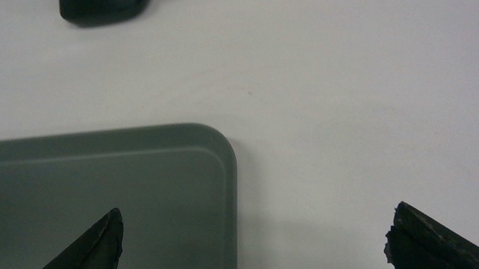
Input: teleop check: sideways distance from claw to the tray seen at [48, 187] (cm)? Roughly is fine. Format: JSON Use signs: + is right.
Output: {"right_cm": -13}
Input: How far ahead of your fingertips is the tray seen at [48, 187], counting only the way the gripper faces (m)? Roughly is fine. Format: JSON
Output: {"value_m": 0.10}
